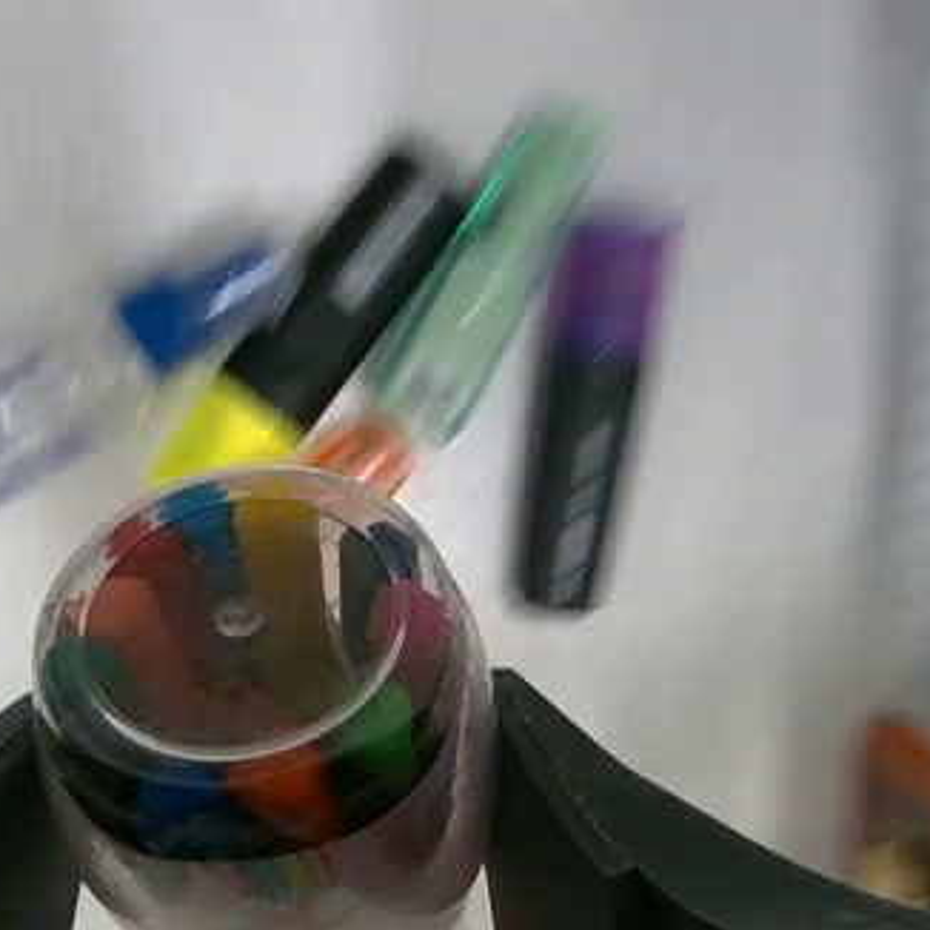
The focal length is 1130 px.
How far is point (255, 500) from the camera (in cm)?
12.1
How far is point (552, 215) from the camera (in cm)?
27.3
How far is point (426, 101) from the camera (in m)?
0.27
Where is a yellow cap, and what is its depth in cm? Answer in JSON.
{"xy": [235, 429], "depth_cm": 27.6}
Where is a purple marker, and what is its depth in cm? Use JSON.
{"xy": [614, 258], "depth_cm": 27.3}
